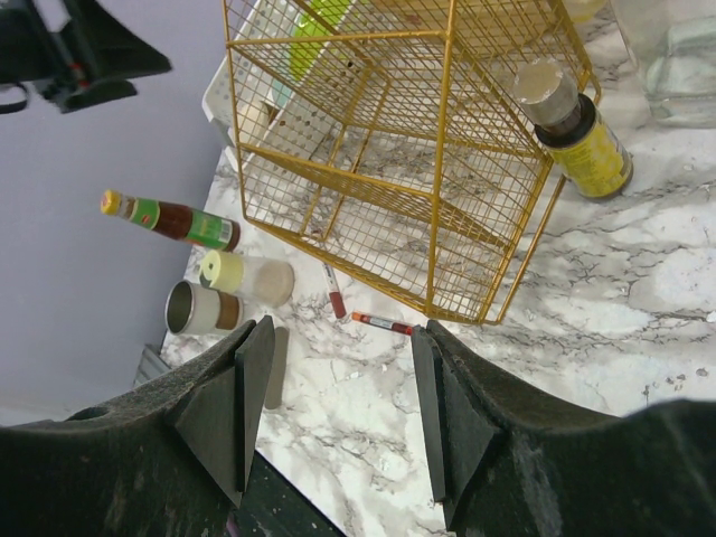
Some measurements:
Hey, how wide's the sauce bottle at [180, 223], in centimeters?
about 4 cm
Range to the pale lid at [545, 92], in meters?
about 0.24 m
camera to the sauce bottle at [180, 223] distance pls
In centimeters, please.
about 62 cm
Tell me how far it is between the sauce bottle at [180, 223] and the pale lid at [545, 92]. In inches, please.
about 21 in
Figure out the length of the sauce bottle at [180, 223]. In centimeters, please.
about 19 cm
